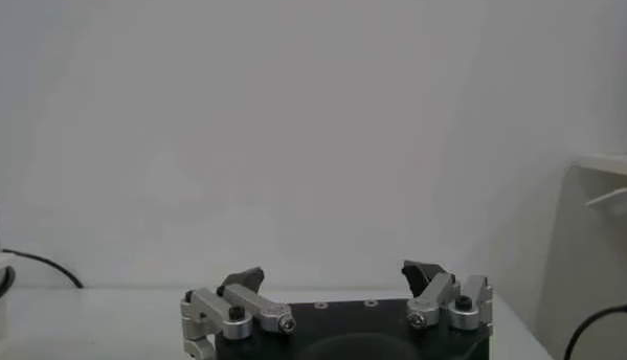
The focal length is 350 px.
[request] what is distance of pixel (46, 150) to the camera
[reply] Close to 57.9 centimeters.
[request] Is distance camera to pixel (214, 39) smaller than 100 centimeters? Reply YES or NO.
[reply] YES
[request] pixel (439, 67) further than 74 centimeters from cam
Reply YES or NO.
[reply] NO
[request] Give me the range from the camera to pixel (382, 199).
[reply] Approximately 54.7 centimeters.
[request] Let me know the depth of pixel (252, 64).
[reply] Somewhere near 52.7 centimeters.
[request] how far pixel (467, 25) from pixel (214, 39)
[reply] Roughly 36.9 centimeters.
